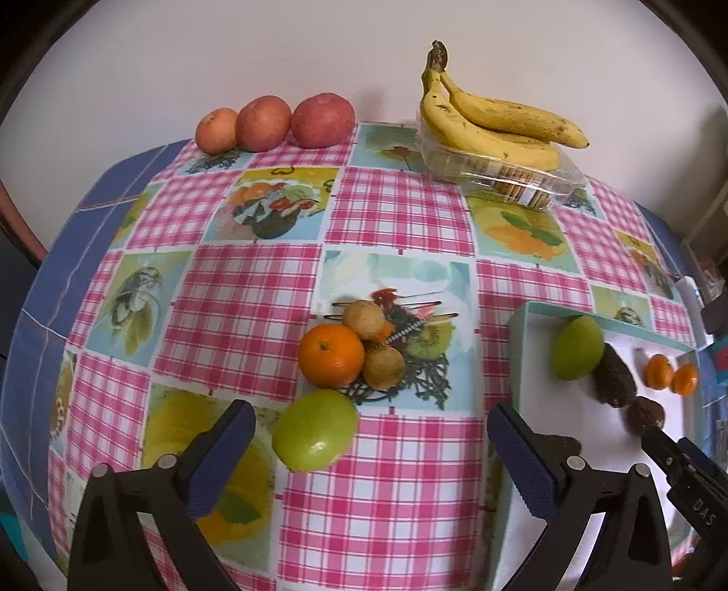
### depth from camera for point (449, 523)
Around 13.4 cm.

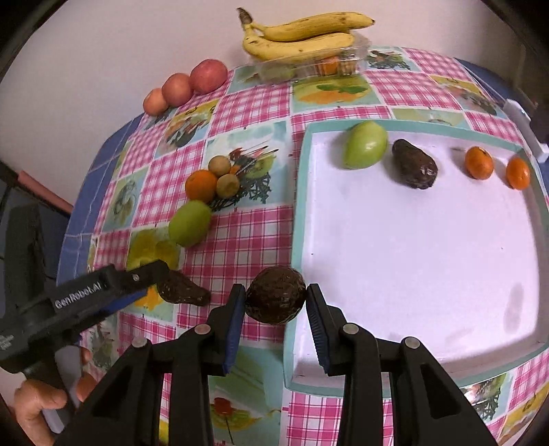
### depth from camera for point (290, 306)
Around 10.9 cm.

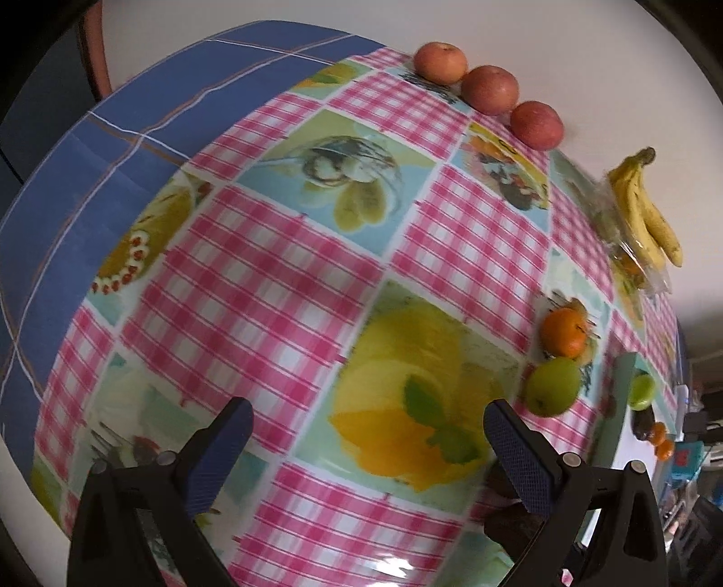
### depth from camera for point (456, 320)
Around 17.1 cm.

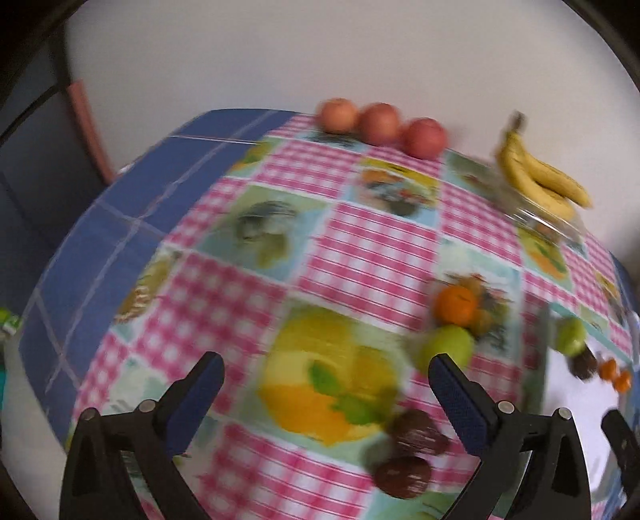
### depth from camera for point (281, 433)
Around 15.6 cm.

